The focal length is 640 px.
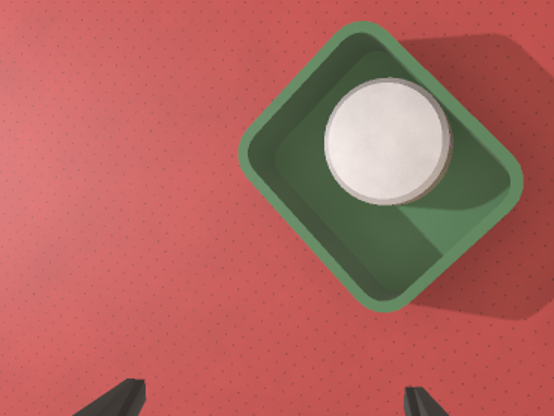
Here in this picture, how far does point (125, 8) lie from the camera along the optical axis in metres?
0.537

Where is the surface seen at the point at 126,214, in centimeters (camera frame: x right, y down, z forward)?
(-12.3, 0.5, 53.6)

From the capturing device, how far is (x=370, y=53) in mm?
461

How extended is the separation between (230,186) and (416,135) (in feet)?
0.519

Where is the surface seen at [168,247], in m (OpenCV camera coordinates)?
(-0.087, 0.032, 0.523)

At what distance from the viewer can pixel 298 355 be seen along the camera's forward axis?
483mm

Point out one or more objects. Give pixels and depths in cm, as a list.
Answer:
- can (388, 141): 42.1 cm
- bin (356, 227): 46.4 cm

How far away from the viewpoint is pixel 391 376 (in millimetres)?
458

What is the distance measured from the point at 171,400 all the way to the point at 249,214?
0.544 ft

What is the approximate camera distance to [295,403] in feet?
1.587

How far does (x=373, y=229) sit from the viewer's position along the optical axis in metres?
0.460

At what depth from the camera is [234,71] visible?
1.648ft

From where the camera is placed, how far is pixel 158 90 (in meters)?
0.526
